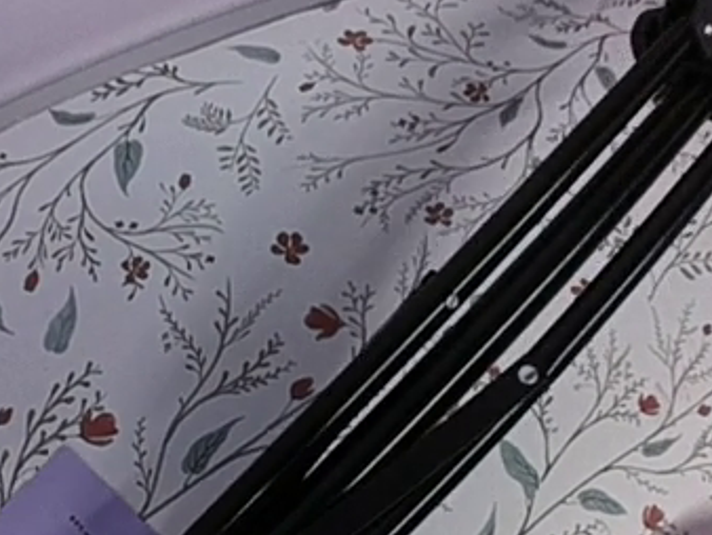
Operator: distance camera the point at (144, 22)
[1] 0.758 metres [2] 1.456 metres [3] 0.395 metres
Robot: [3]
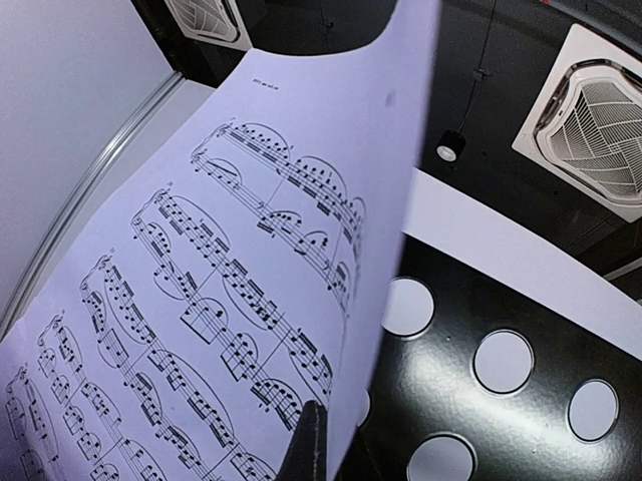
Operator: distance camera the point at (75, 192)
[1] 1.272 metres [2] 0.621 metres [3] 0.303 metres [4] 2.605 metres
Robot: [2]
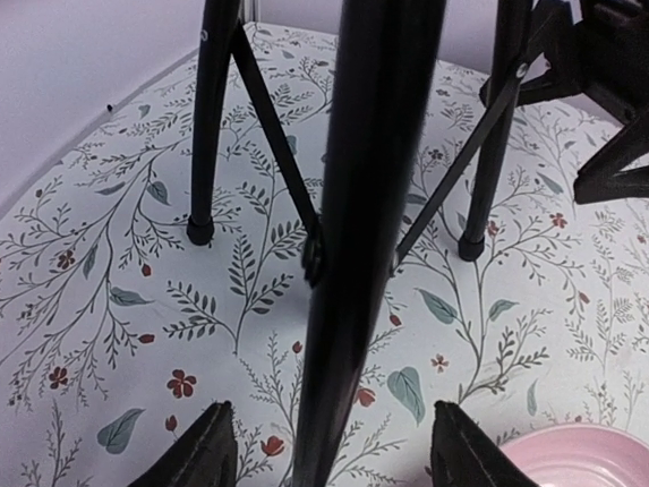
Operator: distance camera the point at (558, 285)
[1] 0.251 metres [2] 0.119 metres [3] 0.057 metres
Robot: [1]
